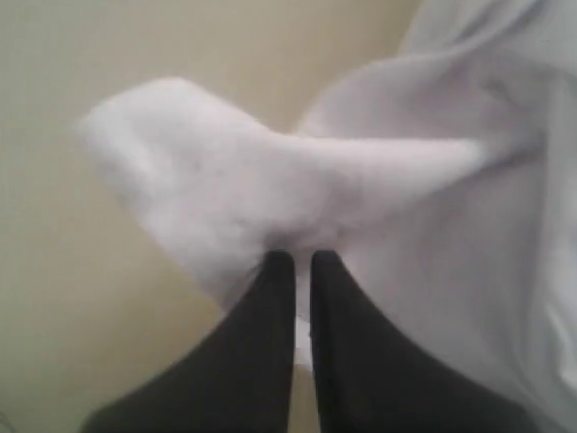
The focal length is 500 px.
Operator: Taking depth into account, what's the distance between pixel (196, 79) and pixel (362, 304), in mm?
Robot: around 126 millimeters
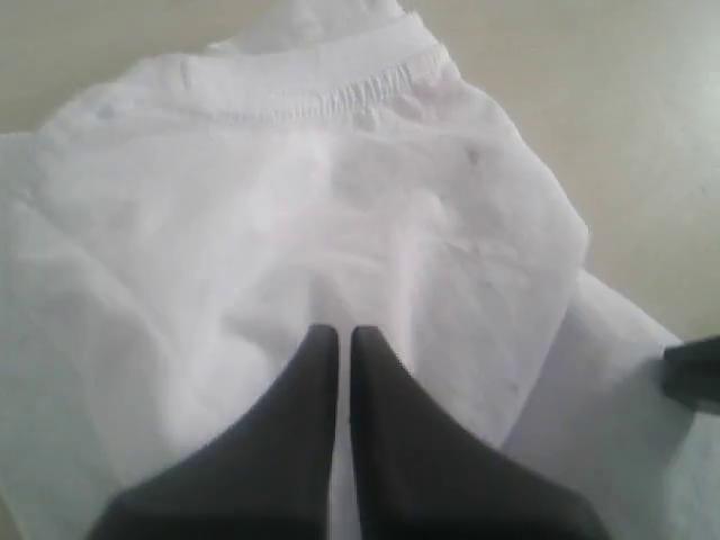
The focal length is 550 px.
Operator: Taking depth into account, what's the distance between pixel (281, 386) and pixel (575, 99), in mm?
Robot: around 241 millimeters
